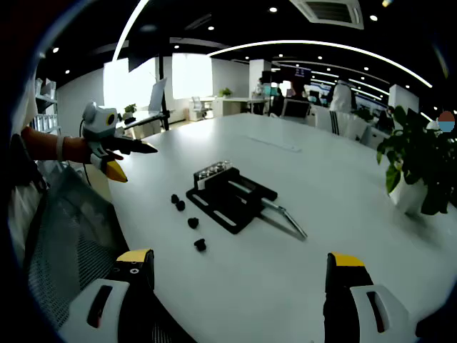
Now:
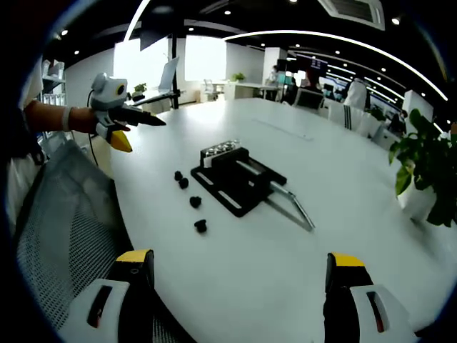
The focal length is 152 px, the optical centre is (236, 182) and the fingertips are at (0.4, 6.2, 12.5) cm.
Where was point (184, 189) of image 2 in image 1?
[181, 211]
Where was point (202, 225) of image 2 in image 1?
[202, 244]
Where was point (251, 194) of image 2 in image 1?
[245, 211]
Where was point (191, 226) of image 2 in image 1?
[190, 245]
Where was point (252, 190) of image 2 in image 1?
[245, 207]
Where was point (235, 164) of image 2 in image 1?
[227, 184]
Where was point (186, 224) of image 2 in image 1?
[186, 244]
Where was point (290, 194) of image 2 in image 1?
[281, 208]
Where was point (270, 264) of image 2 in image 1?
[267, 274]
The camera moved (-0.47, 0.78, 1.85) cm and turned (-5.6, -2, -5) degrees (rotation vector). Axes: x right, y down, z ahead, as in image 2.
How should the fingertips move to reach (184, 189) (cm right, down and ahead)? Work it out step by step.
In image 1: (181, 211)
Lens distortion: small
With the camera's turn undone = (181, 211) rotated by (5.6, 2, 5) degrees = (186, 191)
Disparity in x = 186 − 184 = 2 px, too small to triangulate
Depth ≈ 27.0 cm
Right of the camera ≈ -9.7 cm
Down from the camera ≈ 1.4 cm
Offset = (right, down, depth) − fingertips = (-9.7, 1.4, 27.0) − (0.4, 6.2, 12.5) = (-10.1, -4.8, 14.5) cm
Between the fingers? no
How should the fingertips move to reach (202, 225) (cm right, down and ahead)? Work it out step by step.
In image 1: (202, 244)
Lens distortion: small
With the camera's turn undone = (202, 244) rotated by (5.6, 2, 5) degrees = (204, 224)
Disparity in x = 204 − 202 = 2 px, too small to triangulate
Depth ≈ 20.3 cm
Right of the camera ≈ -4.8 cm
Down from the camera ≈ 6.1 cm
Offset = (right, down, depth) − fingertips = (-4.8, 6.1, 20.3) − (0.4, 6.2, 12.5) = (-5.2, -0.1, 7.8) cm
Between the fingers? no
